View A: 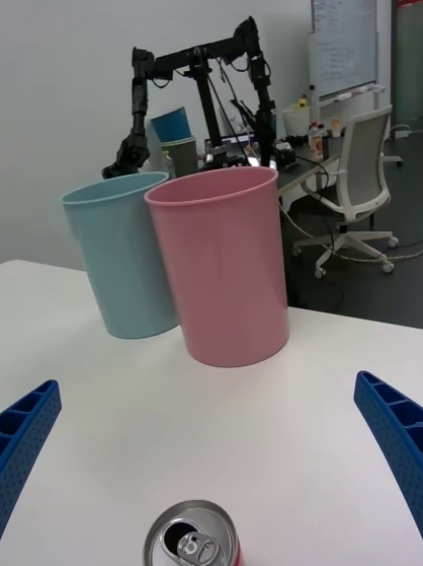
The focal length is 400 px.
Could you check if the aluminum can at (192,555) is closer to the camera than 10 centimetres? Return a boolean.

false

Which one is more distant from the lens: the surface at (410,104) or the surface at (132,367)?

The surface at (410,104), I'd say.

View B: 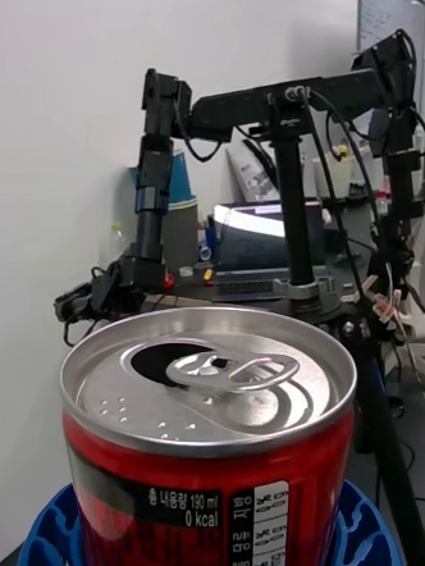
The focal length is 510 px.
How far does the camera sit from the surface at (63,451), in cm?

It's 160.8 centimetres away.

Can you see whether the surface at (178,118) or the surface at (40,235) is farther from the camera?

The surface at (40,235) is the farther one.

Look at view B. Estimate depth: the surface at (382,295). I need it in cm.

Roughly 62.5 centimetres from the viewpoint.

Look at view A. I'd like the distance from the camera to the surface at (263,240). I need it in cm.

It's roughly 45.1 centimetres from the lens.

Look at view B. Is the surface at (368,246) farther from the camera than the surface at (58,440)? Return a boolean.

true

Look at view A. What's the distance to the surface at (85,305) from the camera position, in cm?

Looks like 75.4 centimetres.

